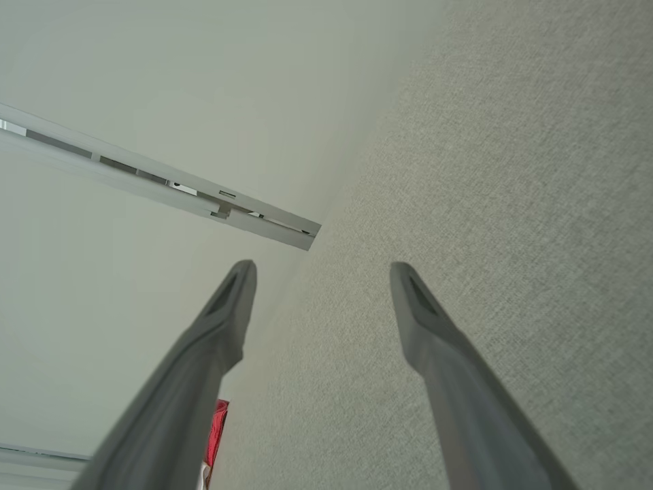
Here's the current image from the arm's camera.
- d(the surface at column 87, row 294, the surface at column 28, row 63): 492 mm
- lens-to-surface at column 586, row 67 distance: 171 mm
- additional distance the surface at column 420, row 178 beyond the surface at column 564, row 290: 119 mm
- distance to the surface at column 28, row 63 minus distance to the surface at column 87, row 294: -214 mm
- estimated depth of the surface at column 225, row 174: 701 mm
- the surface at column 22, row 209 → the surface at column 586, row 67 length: 902 mm
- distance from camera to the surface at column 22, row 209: 648 mm
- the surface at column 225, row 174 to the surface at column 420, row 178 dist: 529 mm
